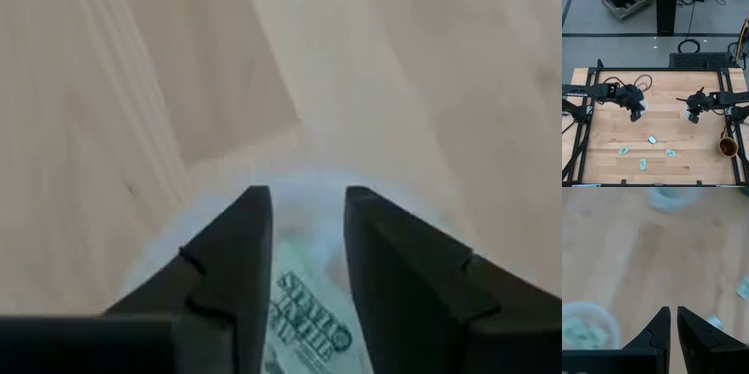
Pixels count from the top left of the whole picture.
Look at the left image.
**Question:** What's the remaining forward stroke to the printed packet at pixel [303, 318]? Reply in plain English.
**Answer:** 5.6 cm.

